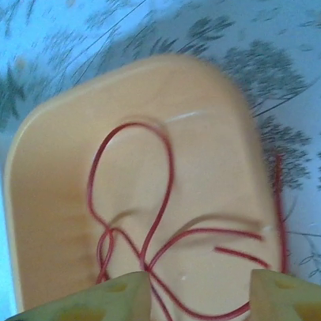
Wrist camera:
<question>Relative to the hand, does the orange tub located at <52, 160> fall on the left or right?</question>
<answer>The orange tub located at <52, 160>? left.</answer>
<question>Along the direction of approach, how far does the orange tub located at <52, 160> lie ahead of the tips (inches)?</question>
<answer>The orange tub located at <52, 160>: 4.7 inches.</answer>
